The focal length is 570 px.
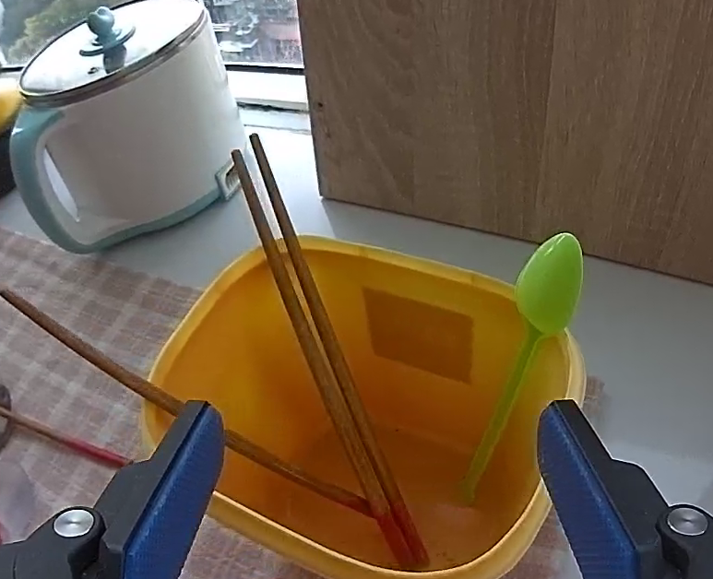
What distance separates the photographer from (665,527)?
7.2cm

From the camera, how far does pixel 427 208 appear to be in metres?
0.419

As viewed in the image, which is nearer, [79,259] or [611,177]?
[611,177]

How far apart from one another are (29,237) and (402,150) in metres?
0.366

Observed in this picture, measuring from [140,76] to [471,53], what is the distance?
22.5 centimetres

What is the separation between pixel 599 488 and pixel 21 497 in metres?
0.370

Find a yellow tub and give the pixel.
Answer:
[300, 532]

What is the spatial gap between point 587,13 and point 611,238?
15.8 cm

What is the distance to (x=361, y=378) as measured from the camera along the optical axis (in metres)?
0.294

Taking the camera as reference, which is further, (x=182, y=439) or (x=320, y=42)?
(x=320, y=42)

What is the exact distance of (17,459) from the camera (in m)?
0.336

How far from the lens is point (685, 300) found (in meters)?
0.347

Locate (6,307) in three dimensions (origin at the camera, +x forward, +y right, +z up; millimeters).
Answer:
(429, -306, -19)

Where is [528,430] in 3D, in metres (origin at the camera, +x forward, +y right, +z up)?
(0.230, 0.073, -0.061)

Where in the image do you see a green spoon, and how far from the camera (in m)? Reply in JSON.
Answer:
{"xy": [549, 286], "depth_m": 0.174}

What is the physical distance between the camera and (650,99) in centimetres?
28.8

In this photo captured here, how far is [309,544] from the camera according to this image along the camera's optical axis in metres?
0.151

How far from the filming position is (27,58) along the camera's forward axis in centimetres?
70.2

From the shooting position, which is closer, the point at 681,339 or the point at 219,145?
the point at 681,339
